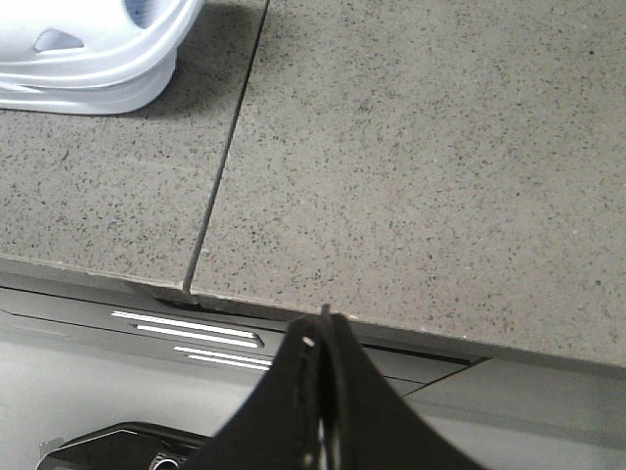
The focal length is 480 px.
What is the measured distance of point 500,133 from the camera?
31.8 centimetres

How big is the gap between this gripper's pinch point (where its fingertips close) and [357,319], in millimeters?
160

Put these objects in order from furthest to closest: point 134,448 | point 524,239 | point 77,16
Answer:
point 134,448, point 524,239, point 77,16

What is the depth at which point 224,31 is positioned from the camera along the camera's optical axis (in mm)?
357

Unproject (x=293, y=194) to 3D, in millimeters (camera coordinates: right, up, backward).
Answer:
(-10, 18, -304)

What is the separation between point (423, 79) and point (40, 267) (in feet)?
0.905

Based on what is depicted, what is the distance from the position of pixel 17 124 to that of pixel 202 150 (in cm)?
12.9

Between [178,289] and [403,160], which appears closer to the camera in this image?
[178,289]

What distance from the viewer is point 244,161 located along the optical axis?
314 millimetres

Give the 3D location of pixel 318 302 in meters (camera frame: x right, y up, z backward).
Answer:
(0.005, -0.045, -0.277)

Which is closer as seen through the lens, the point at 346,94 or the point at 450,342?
the point at 450,342

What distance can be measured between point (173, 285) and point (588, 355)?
233 mm

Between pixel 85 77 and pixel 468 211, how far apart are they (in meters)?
0.240

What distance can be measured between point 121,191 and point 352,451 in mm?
278

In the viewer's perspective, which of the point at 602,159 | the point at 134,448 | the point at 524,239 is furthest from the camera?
the point at 134,448

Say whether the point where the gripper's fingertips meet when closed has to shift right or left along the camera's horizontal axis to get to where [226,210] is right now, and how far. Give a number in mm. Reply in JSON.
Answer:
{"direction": "left", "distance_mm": 55}

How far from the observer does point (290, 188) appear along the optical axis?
306mm

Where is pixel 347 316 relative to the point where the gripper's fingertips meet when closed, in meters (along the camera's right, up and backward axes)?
(0.018, -0.021, -0.157)

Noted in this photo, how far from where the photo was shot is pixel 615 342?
263mm

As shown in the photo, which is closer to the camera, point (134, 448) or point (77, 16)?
point (77, 16)

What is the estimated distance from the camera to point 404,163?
0.311m

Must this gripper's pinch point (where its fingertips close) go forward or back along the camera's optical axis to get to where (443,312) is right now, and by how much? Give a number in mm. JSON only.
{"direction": "forward", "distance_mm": 156}

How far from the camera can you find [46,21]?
25.8cm

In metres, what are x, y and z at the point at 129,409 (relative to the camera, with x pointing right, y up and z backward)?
(-0.396, -0.409, -1.067)

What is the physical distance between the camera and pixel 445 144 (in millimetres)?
316

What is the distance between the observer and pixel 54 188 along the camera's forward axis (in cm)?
30.8

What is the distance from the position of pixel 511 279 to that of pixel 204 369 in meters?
0.933
